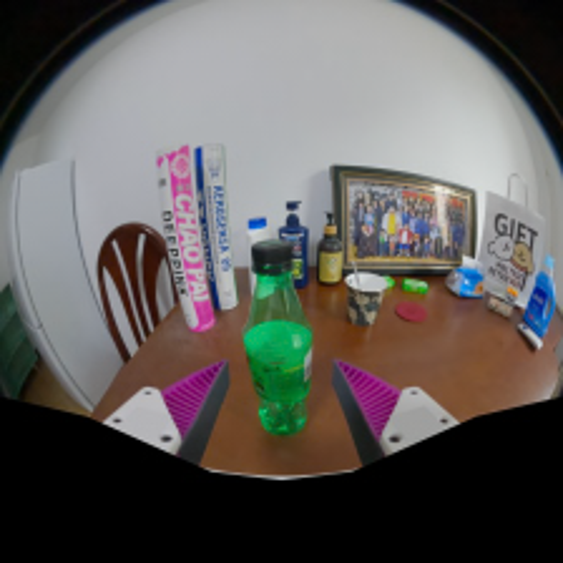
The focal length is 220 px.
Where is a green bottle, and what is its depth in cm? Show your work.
Pixel: (277, 335)
Edges: (245, 336), (310, 336)
Span in pixels = 310 - 245 = 65 px
Real span ≈ 5.4 cm
Distance = focal length * real span / span in pixels = 220 * 5.4 / 65 = 18.3 cm
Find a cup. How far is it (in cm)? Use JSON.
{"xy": [365, 292], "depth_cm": 41.0}
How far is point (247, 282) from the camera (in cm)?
68.5
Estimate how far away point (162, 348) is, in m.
0.407
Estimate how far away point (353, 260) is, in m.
0.679
